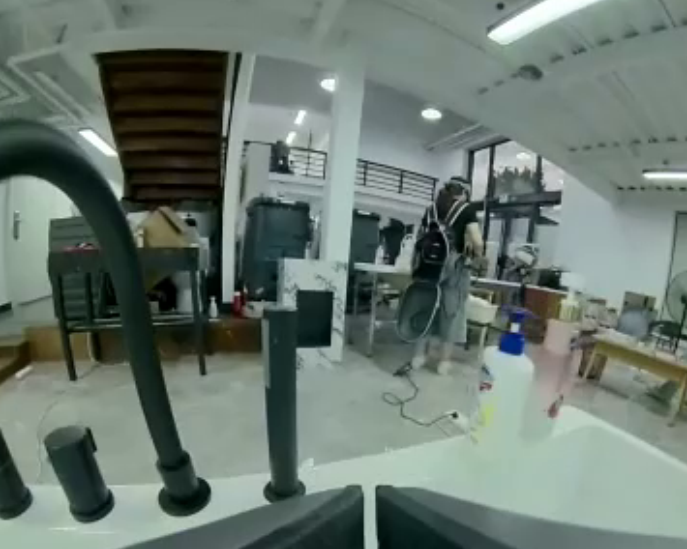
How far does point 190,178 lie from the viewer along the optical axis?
3.588 metres

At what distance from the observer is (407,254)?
276.7 centimetres

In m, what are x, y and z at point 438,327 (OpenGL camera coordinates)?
(0.703, -0.378, -2.067)

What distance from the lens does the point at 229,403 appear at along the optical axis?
56.92 inches

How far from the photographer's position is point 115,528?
0.528 feet

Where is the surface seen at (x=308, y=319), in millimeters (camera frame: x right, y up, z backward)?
(-247, -313, -2028)

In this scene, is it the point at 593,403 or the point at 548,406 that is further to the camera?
the point at 593,403

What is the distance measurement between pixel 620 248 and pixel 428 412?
5399mm

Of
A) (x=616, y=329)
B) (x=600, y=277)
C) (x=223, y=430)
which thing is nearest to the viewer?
(x=223, y=430)

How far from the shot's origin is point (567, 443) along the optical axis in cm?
35.2

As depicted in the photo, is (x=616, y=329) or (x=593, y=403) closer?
(x=593, y=403)

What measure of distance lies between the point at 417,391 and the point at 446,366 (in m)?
0.448

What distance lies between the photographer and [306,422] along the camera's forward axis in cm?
131.7

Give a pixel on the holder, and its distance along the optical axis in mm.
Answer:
(285, 488), 229 mm

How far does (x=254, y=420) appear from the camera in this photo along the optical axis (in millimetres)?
1294

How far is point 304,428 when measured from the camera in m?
1.263

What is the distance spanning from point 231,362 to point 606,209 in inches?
255.18

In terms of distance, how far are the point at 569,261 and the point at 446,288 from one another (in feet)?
15.798
